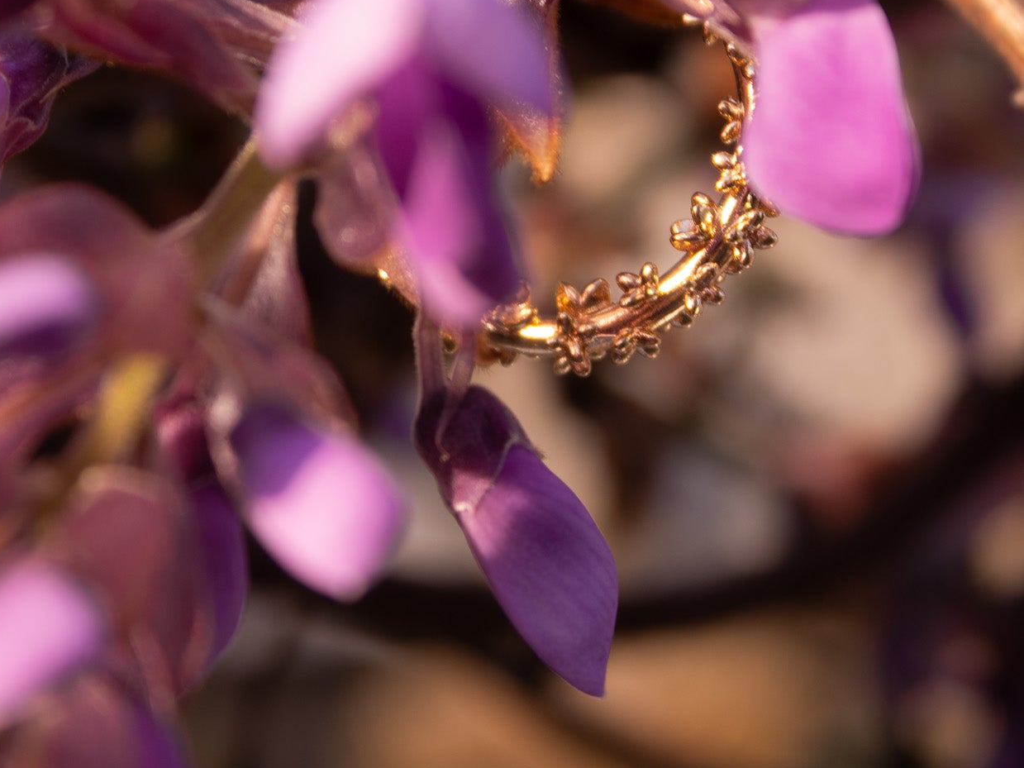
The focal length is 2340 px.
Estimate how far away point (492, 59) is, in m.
0.096
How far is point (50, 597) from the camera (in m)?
0.096
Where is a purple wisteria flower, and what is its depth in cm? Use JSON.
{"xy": [419, 107], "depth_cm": 10.0}
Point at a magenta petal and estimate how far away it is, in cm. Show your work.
Position in the image: (524, 532)
Edges: (443, 393), (602, 692)
Size in the image = sqrt((602 - 443)^2 + (692 - 393)^2) = 339 px
True size: about 1.7 cm
Depth = focal length * true size / size in the image = 2340 * 1.7 / 339 = 11.7 cm
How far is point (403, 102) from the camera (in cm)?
10.0
